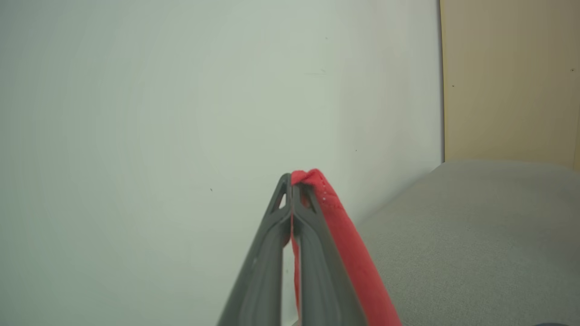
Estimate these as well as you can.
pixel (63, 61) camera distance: 339 millimeters
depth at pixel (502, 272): 443 millimeters
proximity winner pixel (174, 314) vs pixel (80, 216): Pixel (80, 216)
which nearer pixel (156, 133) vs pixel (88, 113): Pixel (88, 113)
